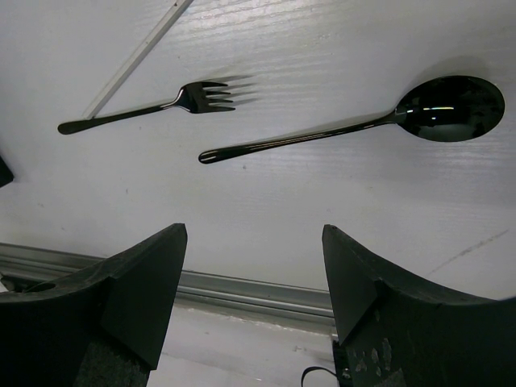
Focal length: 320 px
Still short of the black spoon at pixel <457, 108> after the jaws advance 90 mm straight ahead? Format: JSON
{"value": false}
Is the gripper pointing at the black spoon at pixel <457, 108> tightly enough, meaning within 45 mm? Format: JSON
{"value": false}
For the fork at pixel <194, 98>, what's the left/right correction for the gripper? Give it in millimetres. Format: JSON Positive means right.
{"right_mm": -48}
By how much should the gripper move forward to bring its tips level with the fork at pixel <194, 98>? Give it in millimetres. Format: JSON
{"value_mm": 126}
